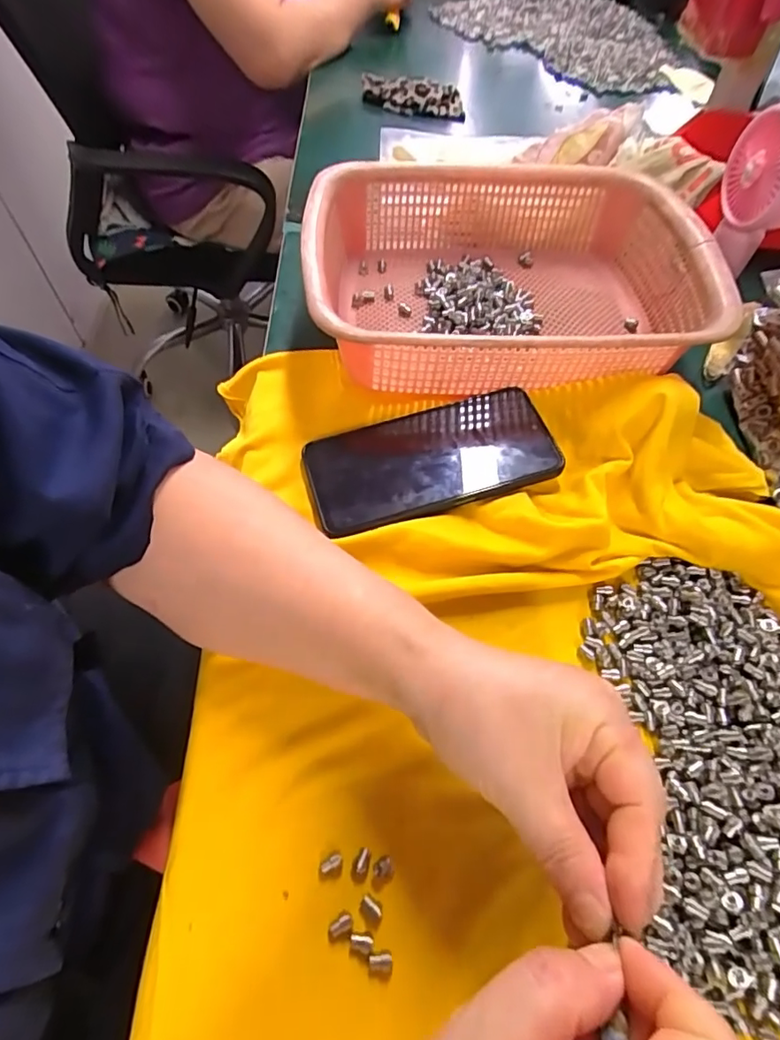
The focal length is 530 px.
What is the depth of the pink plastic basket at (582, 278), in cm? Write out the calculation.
Edge pixels: (302, 280), (737, 286)
Actual span: about 33.2 cm
Span in pixels = sqrt((737 - 302)^2 + (286 - 280)^2) = 435 px
Depth = focal length * actual span / span in pixels = 530 * 33.2 / 435 = 40.5 cm
